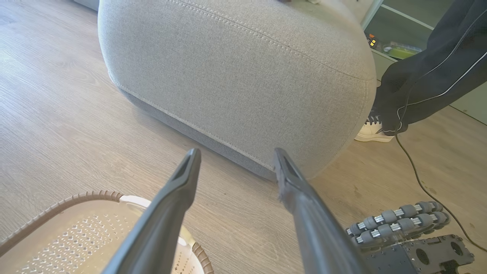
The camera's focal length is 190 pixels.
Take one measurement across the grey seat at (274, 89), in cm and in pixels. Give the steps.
Physical size ≈ 53.1 cm
Edges: (120, 89), (374, 89)
Apparent size = 374 − 120 = 254 px
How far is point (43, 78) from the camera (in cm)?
53.5
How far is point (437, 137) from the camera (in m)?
1.05
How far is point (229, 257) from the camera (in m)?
0.36
